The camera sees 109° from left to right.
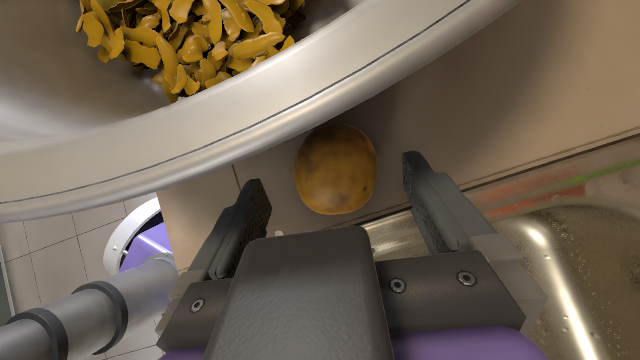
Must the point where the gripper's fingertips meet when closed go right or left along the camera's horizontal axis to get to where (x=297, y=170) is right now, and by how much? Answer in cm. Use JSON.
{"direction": "left", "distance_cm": 2.5}

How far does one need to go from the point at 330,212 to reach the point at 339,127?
0.214ft

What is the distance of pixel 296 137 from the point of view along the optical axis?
0.728ft

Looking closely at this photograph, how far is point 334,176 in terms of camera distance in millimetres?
160

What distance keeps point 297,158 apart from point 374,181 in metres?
0.06

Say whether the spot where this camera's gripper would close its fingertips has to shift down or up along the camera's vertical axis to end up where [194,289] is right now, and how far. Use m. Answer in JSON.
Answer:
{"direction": "down", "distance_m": 0.035}

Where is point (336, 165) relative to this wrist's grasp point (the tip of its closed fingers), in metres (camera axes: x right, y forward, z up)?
(0.003, 0.002, 0.012)

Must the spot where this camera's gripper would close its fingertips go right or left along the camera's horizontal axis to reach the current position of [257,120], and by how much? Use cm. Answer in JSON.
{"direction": "left", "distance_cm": 2.0}

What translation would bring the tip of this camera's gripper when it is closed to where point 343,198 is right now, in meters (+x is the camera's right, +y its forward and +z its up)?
(0.009, 0.007, -0.011)

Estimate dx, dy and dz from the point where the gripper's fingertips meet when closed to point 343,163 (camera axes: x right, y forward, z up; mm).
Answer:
(8, 2, 13)

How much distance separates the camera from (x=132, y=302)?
0.56m

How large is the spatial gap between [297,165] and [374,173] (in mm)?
58

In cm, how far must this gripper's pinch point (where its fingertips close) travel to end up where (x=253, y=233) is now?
6.1

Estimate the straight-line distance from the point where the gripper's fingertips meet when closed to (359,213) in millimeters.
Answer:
66

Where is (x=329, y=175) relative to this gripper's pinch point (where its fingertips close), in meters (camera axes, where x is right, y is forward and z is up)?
(-0.001, 0.003, 0.005)

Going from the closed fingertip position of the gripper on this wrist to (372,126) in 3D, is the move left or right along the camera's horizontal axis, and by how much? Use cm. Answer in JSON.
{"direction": "right", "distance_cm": 4.0}

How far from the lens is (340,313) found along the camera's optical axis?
0.126 feet

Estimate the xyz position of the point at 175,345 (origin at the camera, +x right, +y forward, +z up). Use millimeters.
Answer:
(-40, 63, -46)

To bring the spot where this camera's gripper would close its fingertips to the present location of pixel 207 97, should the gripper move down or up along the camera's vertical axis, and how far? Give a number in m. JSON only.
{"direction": "up", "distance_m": 0.018}

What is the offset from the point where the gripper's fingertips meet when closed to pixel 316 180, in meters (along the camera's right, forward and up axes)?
(-0.011, 0.005, 0.002)
